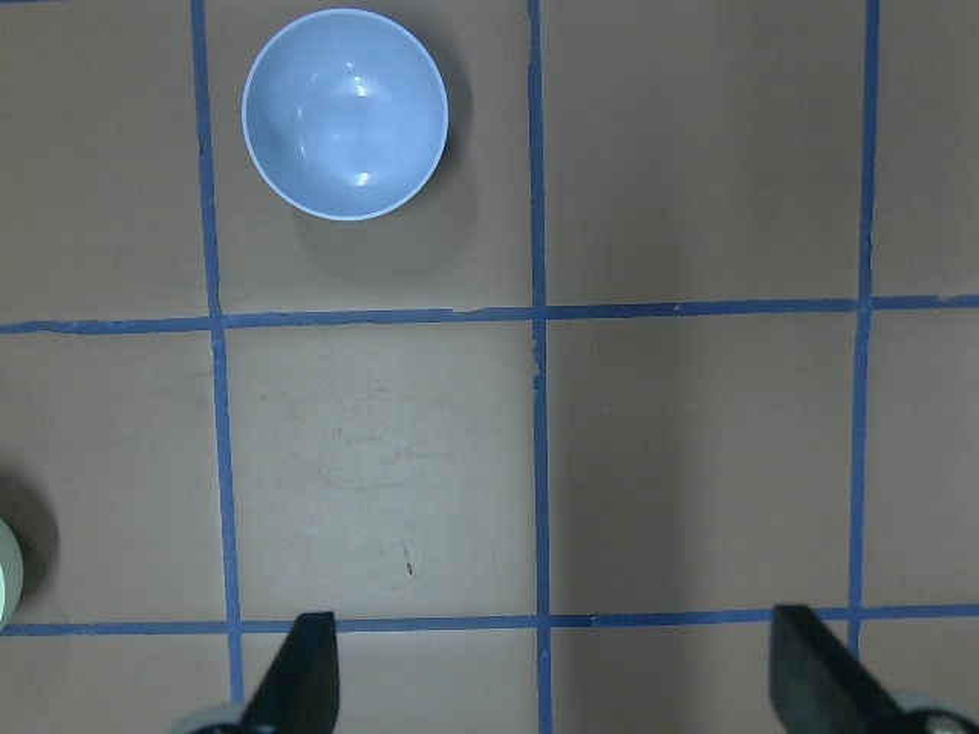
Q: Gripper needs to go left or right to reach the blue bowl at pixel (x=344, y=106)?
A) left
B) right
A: A) left
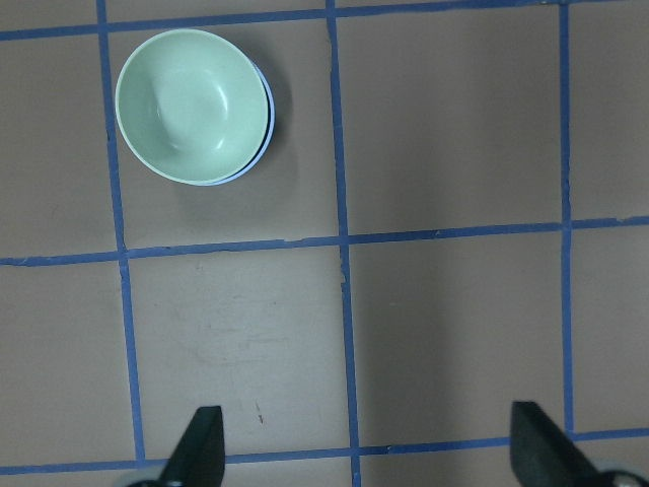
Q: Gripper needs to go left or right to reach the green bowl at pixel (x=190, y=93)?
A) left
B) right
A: A) left
